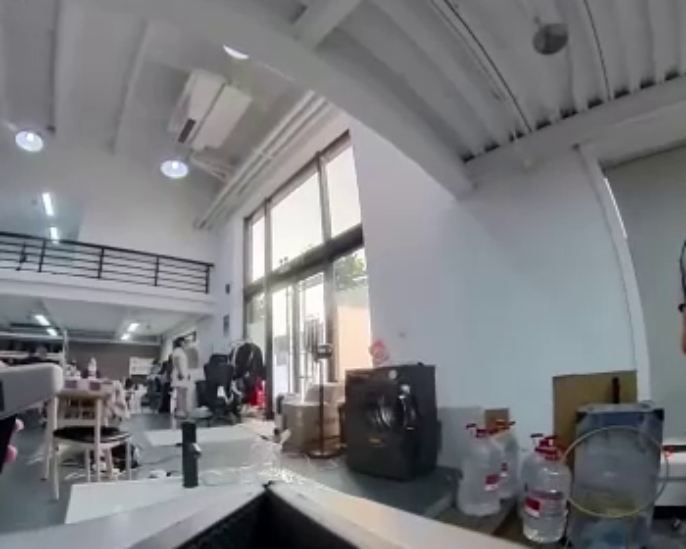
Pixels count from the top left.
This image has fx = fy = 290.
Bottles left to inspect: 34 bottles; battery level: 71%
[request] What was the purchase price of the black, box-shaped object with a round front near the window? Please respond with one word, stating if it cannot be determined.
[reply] Unknown
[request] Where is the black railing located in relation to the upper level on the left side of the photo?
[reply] The black railing runs along the edge of the upper level.
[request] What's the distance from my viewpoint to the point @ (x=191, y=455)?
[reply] 1.9 feet.
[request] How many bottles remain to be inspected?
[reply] There are 34 bottles left to inspect.
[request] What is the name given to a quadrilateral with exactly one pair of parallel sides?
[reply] A trapezoid (or trapezium)
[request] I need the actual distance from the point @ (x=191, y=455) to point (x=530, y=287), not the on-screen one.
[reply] 8.4 feet.
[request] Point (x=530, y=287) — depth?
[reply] 7.5 feet.
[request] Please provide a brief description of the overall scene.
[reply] The photo shows a spacious indoor work area with white walls, a high ceiling and tall windows. Tables, chairs and assorted equipment occupy the left side, while large clear bottles with red caps stand at the lower right. Ceiling lights are switched on in the background.
